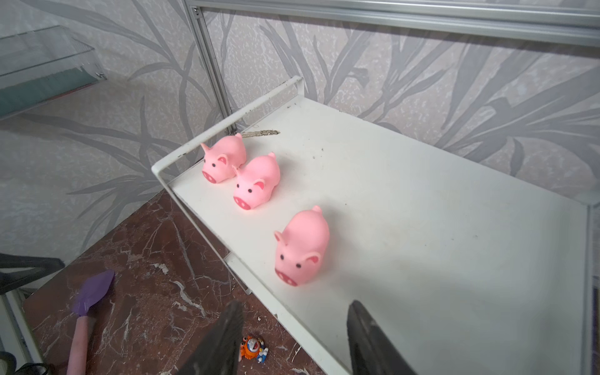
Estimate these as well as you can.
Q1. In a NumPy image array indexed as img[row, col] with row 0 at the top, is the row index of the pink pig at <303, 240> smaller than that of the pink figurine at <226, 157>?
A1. no

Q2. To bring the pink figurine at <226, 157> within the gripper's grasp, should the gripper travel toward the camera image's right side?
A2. no

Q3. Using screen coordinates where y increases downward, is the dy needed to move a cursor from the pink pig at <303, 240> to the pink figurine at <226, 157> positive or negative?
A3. negative

